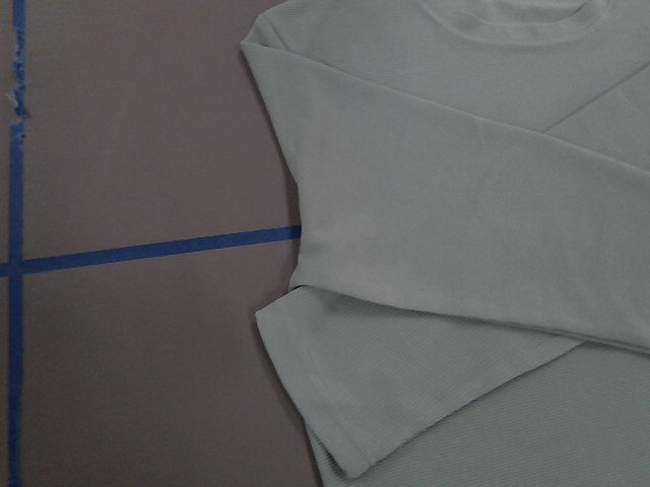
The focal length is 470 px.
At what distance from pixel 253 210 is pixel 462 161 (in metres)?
0.166

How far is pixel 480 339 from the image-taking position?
32.6cm

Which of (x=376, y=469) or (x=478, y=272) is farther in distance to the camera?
(x=478, y=272)

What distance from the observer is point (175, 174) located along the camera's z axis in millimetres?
350

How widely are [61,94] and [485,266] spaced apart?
1.137ft

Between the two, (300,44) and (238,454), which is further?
(300,44)

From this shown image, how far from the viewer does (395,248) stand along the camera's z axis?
34.4 centimetres

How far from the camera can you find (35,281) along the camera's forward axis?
12.60 inches

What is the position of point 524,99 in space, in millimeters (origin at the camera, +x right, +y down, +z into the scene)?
(165, -122, 392)

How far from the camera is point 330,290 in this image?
33.1 centimetres

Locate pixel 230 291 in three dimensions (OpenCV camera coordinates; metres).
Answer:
(-0.066, 0.032, 0.329)

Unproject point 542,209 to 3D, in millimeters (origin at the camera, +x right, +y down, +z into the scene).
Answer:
(166, -28, 361)

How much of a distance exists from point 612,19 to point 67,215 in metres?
0.491

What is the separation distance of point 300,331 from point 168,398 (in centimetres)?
9.5

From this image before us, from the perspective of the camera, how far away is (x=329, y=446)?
300 millimetres

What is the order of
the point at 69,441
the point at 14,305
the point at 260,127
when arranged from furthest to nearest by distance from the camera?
the point at 260,127, the point at 14,305, the point at 69,441

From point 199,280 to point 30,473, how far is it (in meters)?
0.154

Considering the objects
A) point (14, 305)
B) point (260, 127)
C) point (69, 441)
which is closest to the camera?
point (69, 441)

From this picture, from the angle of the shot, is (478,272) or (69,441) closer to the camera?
(69,441)

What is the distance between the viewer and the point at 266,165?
0.358m

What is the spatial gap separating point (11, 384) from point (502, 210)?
35.9 cm

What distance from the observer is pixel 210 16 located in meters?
0.395

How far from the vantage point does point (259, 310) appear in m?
0.323
